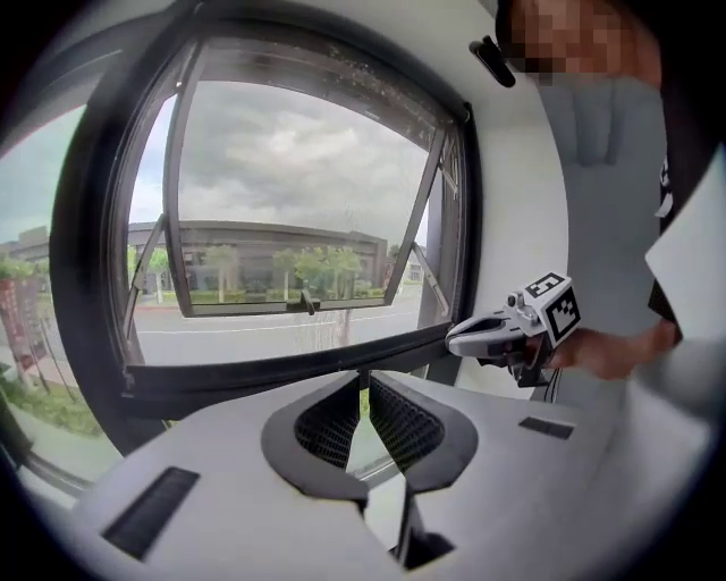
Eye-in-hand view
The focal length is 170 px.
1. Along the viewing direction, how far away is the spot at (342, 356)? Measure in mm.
331 millimeters
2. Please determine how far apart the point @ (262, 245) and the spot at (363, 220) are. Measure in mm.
340 millimeters
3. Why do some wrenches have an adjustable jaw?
An adjustable jaw lets one wrench fit nuts and bolts of different sizes.
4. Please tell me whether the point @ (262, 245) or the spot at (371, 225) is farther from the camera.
The spot at (371, 225)
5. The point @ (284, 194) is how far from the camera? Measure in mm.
420 millimeters
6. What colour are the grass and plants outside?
They are green.
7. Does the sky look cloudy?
Yes, it's cloudy.
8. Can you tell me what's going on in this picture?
A wide fisheye view from a gripper shows a tilted-open window looking out on a street, with a person at the right holding another gripper.
